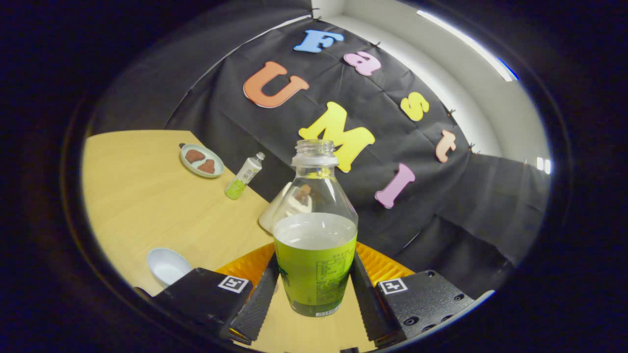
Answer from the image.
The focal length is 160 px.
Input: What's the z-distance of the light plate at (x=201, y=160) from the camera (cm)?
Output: 53.0
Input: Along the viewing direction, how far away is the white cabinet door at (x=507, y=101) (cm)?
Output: White cabinet door not found.
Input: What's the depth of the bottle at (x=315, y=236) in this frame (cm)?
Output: 9.2
